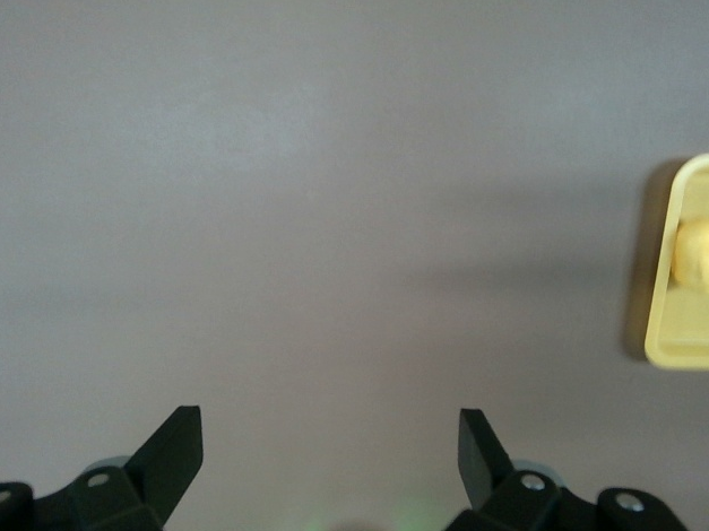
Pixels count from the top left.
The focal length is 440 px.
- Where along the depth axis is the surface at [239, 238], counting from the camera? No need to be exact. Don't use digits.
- five hundred sixty-five millimetres
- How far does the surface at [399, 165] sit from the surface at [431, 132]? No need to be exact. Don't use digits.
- fifty-three millimetres
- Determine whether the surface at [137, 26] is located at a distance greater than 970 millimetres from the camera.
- no
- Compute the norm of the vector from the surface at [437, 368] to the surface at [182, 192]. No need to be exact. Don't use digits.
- four hundred two millimetres
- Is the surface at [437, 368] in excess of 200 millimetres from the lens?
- yes
